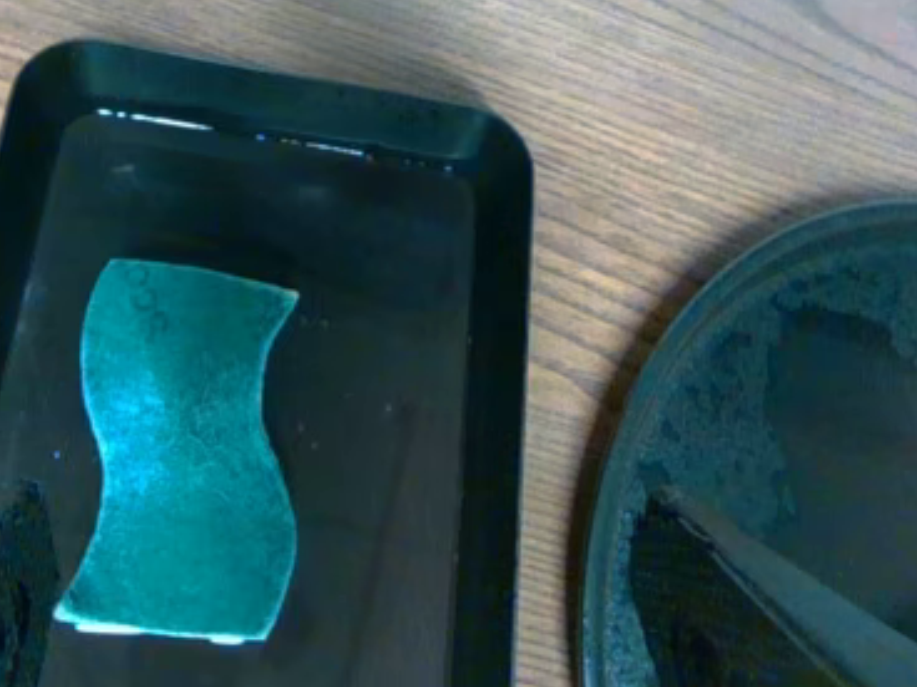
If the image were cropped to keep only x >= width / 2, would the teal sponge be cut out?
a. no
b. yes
b
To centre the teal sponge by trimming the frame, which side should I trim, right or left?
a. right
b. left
a
